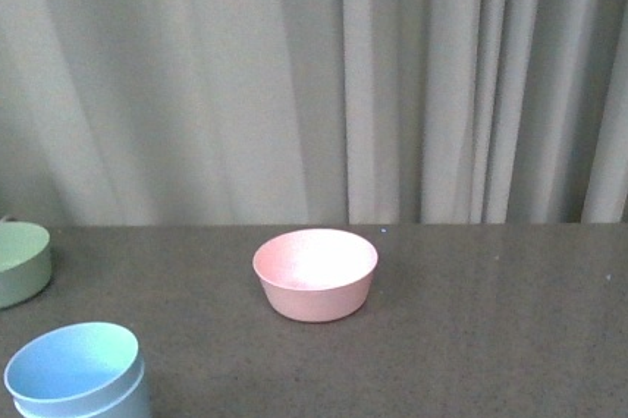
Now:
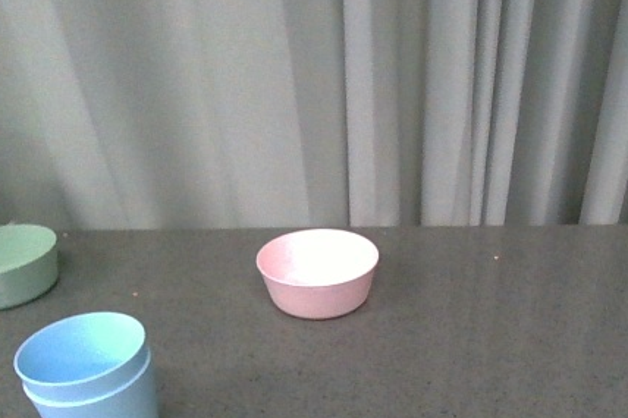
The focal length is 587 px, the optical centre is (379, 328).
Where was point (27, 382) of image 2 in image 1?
[17, 398]
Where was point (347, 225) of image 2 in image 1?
[345, 221]
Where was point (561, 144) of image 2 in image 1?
[564, 142]
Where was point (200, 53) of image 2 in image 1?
[195, 47]
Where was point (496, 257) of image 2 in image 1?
[497, 257]
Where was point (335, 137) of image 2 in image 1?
[333, 133]
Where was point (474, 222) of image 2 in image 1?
[475, 219]
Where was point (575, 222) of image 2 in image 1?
[578, 220]
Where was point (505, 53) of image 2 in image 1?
[508, 49]
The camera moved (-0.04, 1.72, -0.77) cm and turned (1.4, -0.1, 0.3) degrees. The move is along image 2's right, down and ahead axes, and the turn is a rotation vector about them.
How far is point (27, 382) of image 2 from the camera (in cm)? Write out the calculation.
Match in image 1: (17, 398)
Lens distortion: small
With the camera's turn undone = (17, 398) rotated by (-1.4, 0.1, -0.3) degrees = (18, 414)
Parallax in y = 414 - 382 = 32 px
Pixels from centre = 414 - 328 = 86 px
Depth = (focal length · move down - pixels from centre · move ahead) / parallax = (587 · 1.72 - 86 · (-0.77)) / 32 = (1009.64 - (-66.22)) / 32 = 1075.86 / 32 = 33.6 cm
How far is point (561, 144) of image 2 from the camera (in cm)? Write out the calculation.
Match in image 1: (564, 142)
Lens distortion: small
With the camera's turn undone = (564, 142) rotated by (-1.4, 0.1, -0.3) degrees = (563, 157)
Parallax in y = 157 - 144 = 13 px
Pixels from centre = 157 - 328 = -171 px
Depth = (focal length · move down - pixels from centre · move ahead) / parallax = (587 · 1.72 - (-171) · (-0.77)) / 13 = (1009.64 - 131.67) / 13 = 877.97 / 13 = 67.5 cm
